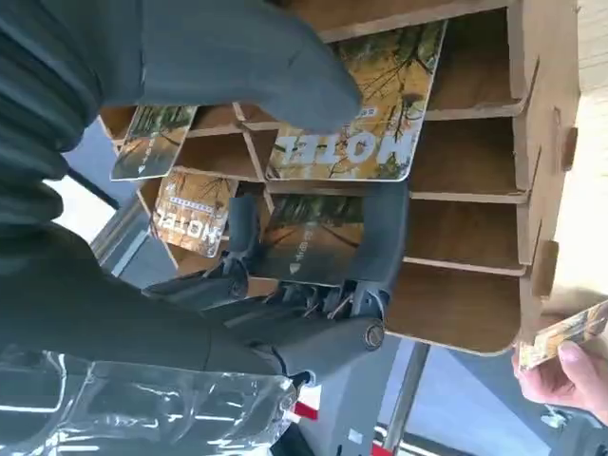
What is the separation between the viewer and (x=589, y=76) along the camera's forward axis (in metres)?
0.175

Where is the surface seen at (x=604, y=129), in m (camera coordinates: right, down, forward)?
(0.152, -0.050, 0.193)

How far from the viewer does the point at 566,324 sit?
1.046ft

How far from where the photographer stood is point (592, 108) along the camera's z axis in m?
0.187

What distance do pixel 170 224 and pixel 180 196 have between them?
1.6 centimetres

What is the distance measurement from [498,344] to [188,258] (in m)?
0.174

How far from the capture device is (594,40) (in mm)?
162

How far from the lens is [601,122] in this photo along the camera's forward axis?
0.190 m

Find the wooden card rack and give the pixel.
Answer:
(530, 142)

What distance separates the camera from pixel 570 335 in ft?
1.086

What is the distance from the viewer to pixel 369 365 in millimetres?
1389

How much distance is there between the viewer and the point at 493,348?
0.150 m

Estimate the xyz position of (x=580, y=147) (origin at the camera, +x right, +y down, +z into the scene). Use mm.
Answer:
(150, -44, 208)
